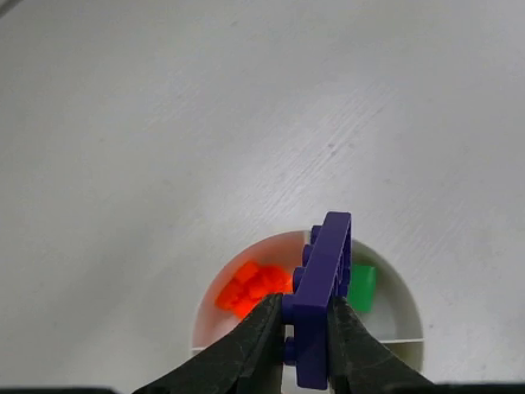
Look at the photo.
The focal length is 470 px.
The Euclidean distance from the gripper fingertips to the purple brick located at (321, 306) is 2.3 cm.
